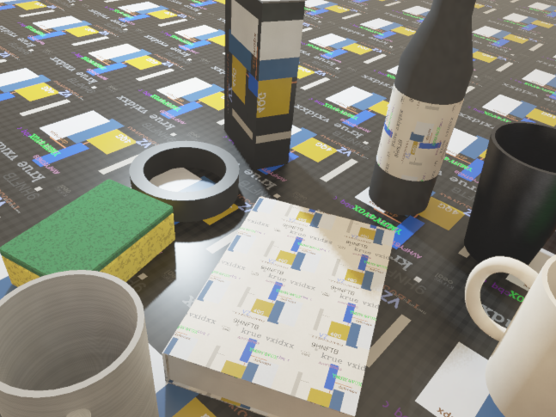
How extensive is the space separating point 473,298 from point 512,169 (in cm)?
10.1

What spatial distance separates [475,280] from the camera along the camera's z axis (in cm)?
32.4

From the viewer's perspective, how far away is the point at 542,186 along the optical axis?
0.349 metres

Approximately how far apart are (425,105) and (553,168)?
0.402 feet

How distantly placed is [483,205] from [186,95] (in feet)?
1.297

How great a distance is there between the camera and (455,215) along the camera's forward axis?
1.555 feet

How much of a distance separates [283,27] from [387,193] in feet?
0.577

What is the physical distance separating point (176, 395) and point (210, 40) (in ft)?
2.060

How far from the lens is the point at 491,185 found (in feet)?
1.252

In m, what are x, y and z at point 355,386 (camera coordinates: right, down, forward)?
(0.045, 0.104, 0.281)

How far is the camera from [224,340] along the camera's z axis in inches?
11.80

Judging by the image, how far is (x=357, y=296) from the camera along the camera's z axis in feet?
1.108

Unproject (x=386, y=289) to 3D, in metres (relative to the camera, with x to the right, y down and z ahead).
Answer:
(0.087, 0.065, 0.388)

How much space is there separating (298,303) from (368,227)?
0.342ft

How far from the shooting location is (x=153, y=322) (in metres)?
0.345

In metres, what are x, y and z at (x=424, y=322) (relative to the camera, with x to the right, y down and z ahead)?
(0.110, 0.086, 0.363)

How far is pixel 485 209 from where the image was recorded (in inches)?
15.51

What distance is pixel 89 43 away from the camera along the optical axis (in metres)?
0.745
